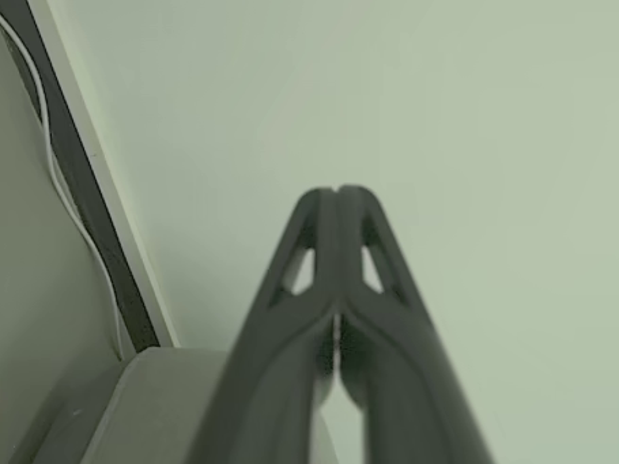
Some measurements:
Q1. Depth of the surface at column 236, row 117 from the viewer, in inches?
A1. 27.6 in.

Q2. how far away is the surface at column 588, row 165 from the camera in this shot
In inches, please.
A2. 26.3 in.

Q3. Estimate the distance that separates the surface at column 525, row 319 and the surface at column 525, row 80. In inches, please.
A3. 13.1 in.

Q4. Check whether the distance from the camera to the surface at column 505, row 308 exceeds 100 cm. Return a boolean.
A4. False

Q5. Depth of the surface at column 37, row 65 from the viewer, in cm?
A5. 67.9 cm.

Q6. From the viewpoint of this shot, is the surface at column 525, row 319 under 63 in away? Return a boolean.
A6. True

